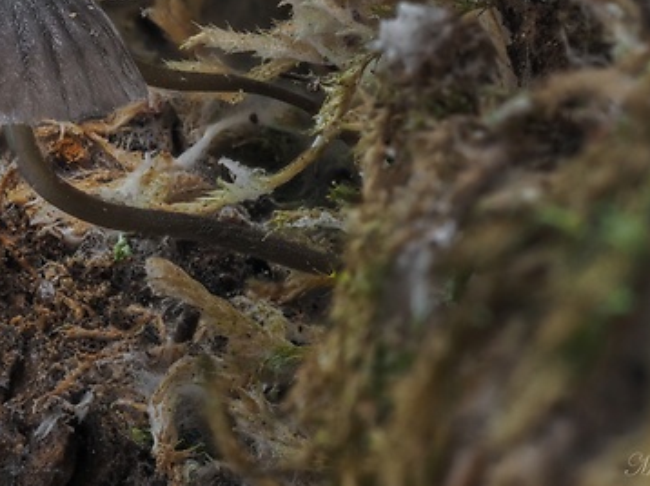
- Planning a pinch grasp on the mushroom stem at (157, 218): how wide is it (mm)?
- 1 mm
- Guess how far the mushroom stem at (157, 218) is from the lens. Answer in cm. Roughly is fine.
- 6 cm
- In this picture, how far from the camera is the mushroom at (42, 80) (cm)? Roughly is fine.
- 5 cm
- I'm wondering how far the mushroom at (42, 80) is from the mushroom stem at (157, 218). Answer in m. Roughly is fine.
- 0.01 m
